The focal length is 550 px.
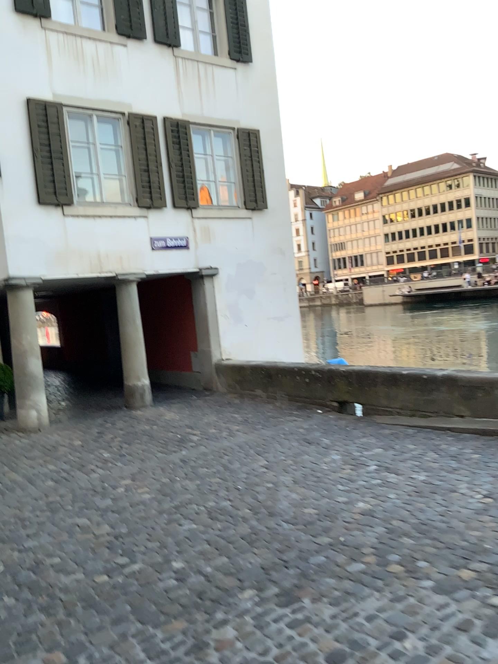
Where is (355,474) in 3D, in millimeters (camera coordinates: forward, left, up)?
(4656, -908, -1267)

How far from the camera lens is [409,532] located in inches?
136

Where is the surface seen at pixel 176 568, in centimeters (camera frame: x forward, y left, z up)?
(322, 42, -142)

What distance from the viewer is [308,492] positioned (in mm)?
4312

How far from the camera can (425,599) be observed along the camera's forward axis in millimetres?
2670

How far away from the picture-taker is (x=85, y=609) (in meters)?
2.85

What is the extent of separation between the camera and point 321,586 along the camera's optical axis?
2.88 meters

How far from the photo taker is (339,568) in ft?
10.0

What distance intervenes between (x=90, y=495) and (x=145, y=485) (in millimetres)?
463

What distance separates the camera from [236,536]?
3.60 metres

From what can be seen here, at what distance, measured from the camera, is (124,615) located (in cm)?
277

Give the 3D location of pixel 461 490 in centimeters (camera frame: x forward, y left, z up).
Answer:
(412, -160, -124)

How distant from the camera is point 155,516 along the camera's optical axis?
161 inches

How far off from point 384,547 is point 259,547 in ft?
2.46
